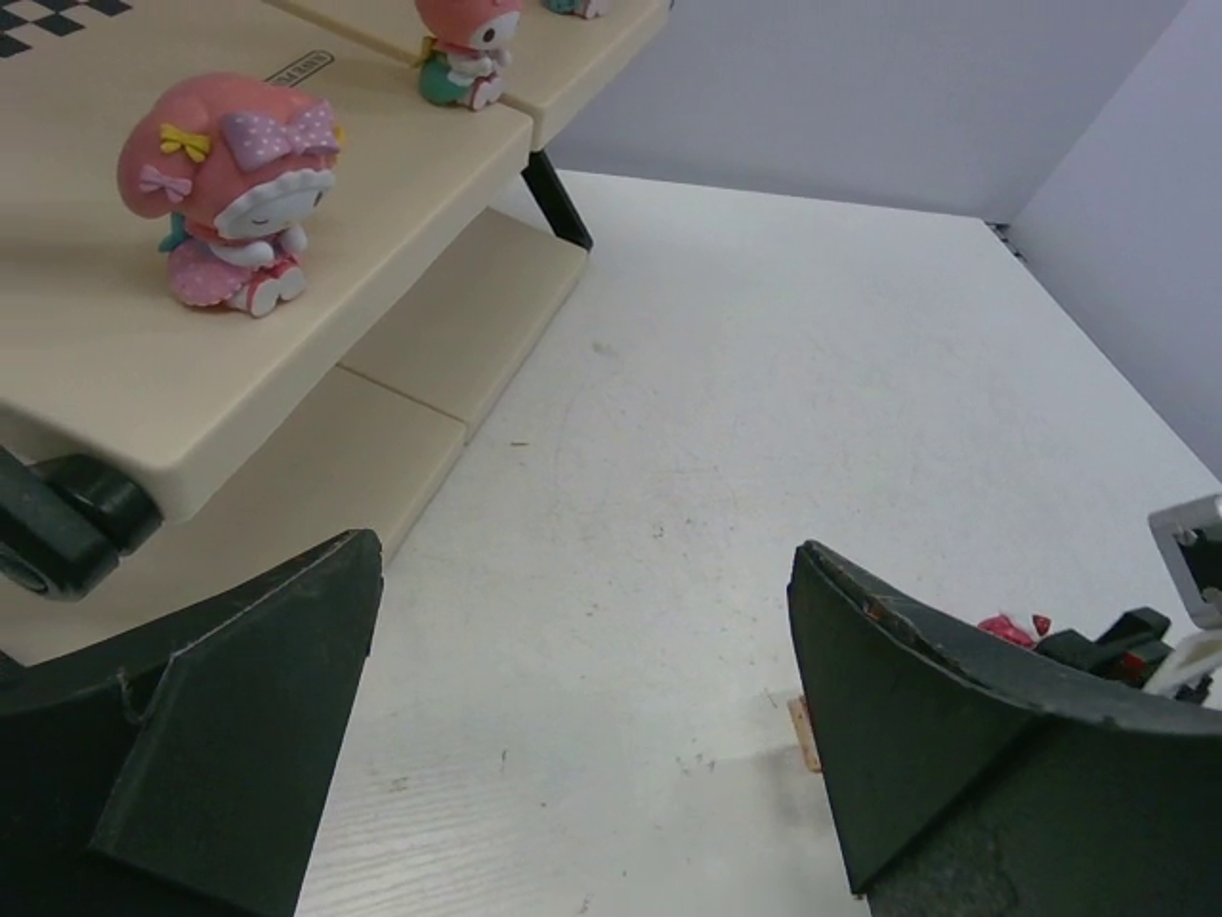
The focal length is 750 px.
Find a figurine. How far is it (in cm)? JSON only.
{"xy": [231, 153], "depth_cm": 17.1}
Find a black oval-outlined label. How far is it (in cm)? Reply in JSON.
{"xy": [308, 65], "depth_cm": 30.4}
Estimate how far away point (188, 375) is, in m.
0.189
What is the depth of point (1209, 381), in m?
0.785
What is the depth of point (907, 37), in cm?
76.3
